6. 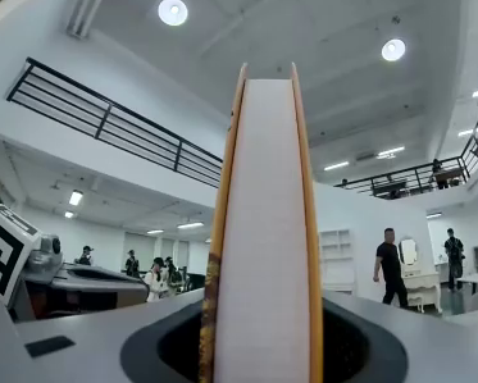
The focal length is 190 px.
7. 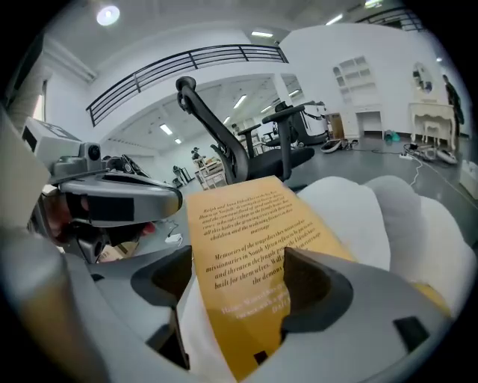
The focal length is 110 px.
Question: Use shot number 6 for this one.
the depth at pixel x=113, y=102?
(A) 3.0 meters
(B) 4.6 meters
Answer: A

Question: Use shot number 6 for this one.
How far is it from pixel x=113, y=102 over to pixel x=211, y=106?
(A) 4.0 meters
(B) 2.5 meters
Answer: B

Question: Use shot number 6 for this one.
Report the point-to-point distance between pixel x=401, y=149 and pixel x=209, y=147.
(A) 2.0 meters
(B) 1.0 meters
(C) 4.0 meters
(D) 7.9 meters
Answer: D

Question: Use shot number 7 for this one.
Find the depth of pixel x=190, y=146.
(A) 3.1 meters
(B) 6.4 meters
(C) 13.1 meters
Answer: B

